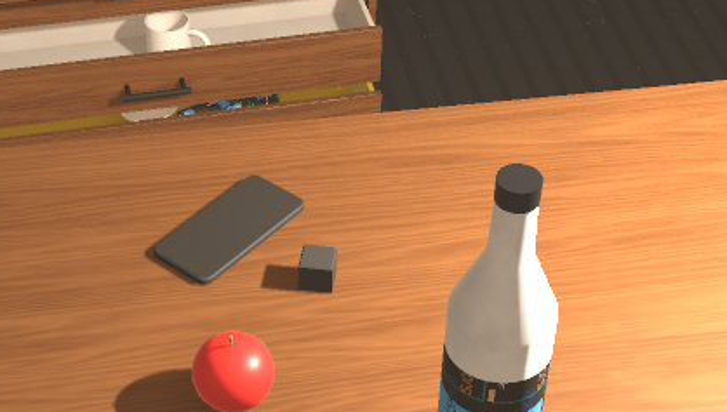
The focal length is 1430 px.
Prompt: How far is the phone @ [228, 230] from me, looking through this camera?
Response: Roughly 4.3 feet.

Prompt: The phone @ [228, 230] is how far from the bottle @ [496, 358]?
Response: Just about 1.3 feet.

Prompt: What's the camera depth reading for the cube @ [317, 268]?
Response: Somewhere near 4.1 feet.

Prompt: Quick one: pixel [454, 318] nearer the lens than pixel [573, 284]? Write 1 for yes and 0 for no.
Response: 1

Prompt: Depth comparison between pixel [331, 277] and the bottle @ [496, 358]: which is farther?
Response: The more distant is pixel [331, 277].

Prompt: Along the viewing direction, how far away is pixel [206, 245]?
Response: Around 4.2 feet.

